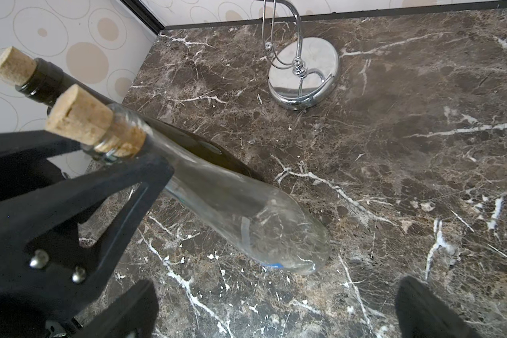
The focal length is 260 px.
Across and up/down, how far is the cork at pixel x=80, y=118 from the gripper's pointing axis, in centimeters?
10.0 centimeters left; 4.2 centimeters up
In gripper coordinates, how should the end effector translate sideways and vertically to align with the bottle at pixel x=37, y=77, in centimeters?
16.9 centimeters left; 4.9 centimeters up
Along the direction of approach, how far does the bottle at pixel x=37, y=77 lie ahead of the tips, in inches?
around 4.6 inches
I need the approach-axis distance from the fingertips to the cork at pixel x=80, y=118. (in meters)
around 0.059 meters
